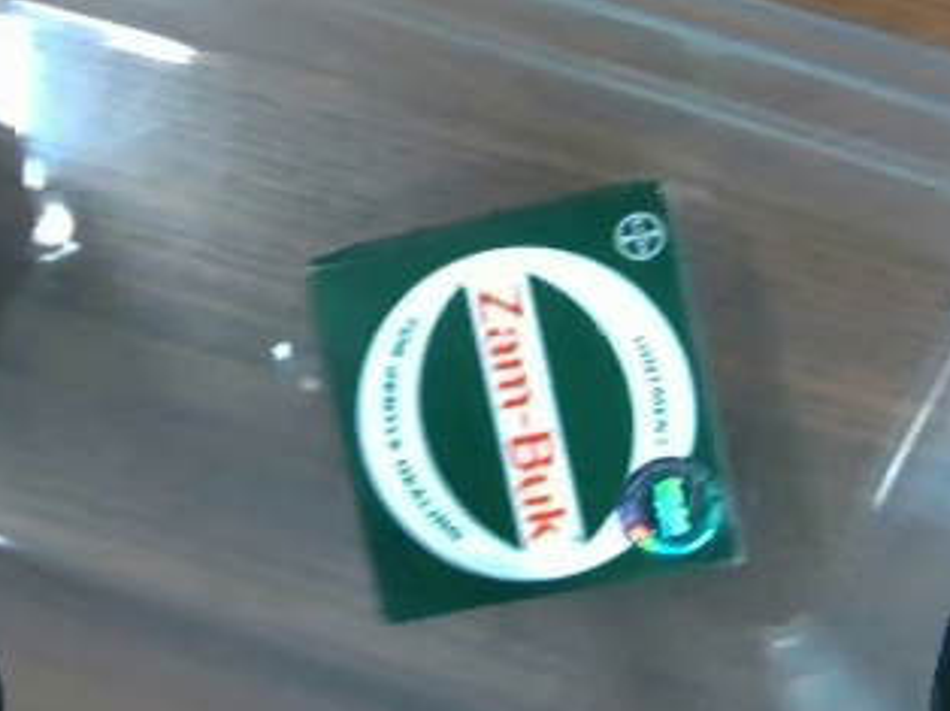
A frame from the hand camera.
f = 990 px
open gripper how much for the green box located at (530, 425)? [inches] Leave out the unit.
2.3

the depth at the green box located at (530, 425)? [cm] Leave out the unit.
16.2

